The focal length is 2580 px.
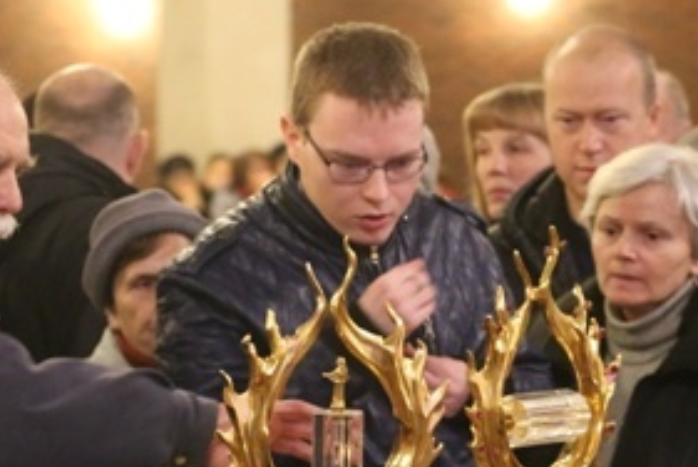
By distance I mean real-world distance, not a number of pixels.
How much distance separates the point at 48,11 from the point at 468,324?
15129 millimetres

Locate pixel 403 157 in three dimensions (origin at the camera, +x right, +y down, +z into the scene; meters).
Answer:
(0.09, -0.12, 4.06)

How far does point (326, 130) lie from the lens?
405cm

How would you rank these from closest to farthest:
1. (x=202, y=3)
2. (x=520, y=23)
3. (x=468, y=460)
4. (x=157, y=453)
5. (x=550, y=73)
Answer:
1. (x=157, y=453)
2. (x=468, y=460)
3. (x=550, y=73)
4. (x=202, y=3)
5. (x=520, y=23)

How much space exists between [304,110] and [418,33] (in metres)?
14.3

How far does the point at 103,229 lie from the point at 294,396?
739 mm

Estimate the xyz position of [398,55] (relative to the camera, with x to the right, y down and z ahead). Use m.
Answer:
(0.08, -0.28, 4.07)

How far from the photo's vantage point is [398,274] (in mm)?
3970

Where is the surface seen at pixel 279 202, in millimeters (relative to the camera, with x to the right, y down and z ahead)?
(-112, -50, 4147)

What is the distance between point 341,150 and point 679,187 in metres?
0.89

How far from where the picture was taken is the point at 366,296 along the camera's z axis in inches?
156

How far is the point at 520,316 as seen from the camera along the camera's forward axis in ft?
12.6

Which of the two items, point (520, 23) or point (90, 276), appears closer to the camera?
point (90, 276)

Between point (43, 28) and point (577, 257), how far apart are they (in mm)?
14138

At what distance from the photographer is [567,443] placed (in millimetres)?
3876

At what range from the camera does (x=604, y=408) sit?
391cm

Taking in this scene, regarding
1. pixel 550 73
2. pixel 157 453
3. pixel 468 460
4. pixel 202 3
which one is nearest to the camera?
pixel 157 453

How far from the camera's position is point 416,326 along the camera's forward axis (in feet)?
13.2

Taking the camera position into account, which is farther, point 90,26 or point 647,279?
point 90,26

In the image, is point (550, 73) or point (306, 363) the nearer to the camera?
point (306, 363)

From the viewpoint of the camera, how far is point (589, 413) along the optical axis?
3882 mm

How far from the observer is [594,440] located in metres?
3.87

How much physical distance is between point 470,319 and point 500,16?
45.7ft
